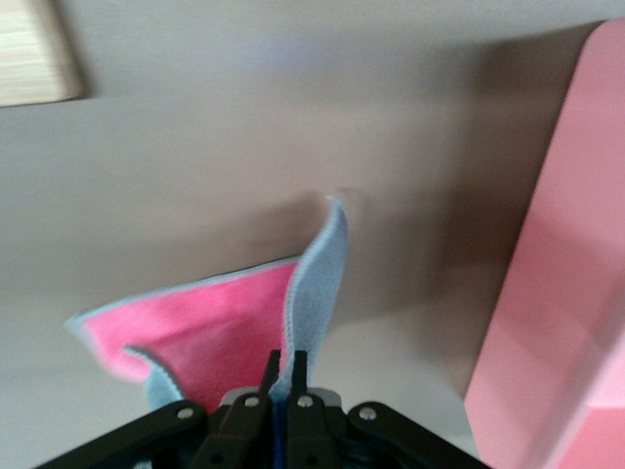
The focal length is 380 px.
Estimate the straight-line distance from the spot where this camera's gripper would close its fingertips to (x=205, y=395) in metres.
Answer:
0.111

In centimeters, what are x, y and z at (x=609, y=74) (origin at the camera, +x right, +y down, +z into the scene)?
(13.4, -7.3, 17.0)

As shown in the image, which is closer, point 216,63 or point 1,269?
point 216,63

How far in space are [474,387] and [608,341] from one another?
0.528ft

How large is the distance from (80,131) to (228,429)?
0.179 metres

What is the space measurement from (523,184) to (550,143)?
0.086ft

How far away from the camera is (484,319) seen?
279 millimetres

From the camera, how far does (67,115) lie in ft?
0.646

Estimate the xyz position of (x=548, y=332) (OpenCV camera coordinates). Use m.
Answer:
(0.128, 0.053, 0.205)

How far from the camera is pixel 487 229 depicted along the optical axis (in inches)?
9.46

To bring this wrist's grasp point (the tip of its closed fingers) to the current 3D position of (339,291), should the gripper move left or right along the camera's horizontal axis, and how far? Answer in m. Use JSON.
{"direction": "right", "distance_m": 0.028}

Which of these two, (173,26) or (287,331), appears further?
(173,26)

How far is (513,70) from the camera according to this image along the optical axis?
19.4cm

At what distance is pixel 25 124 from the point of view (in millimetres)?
198

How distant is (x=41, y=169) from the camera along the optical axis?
0.211 meters

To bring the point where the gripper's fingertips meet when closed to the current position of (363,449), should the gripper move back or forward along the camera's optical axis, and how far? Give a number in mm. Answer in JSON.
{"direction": "back", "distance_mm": 59}

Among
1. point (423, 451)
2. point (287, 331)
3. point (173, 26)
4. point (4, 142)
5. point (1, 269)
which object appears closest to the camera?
point (423, 451)

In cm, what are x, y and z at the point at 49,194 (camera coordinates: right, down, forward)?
(-15.5, -2.4, 21.8)

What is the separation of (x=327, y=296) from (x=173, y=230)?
0.110 m

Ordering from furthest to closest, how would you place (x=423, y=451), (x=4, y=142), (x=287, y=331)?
(x=4, y=142) → (x=287, y=331) → (x=423, y=451)

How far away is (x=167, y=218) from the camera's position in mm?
229

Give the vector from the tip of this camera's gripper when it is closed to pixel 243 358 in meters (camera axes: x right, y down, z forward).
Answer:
(-0.037, 0.021, 0.087)

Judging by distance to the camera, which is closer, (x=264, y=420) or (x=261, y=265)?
(x=264, y=420)

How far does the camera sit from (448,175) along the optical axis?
0.222 metres

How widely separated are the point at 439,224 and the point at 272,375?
15.0 centimetres

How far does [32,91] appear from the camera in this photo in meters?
0.181

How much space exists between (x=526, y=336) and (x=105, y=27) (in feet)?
0.927
